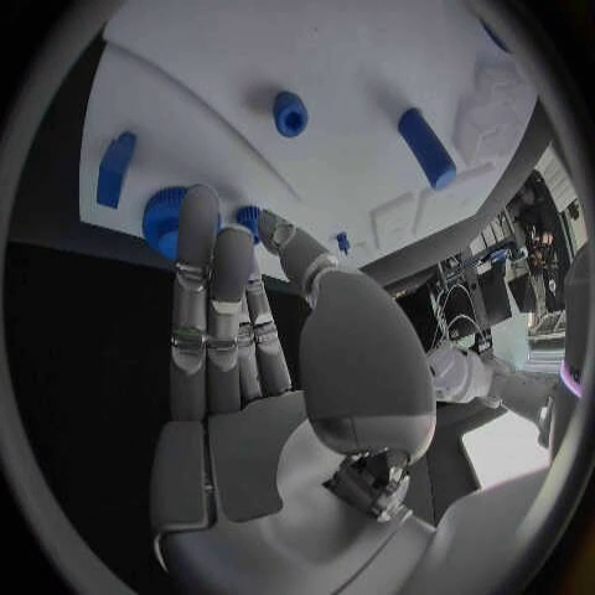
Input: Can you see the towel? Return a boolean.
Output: False
Input: Range to the spot at (410, 215) in centimetres? Round it.
Output: 17
Input: Point to a blue gear, then give the depth in centimetres. Answer 'missing' if you can't see it.
Output: (165, 220), 9 cm
Input: What is the distance between the camera and the spot at (218, 132) in centimetres? Round it.
Output: 6
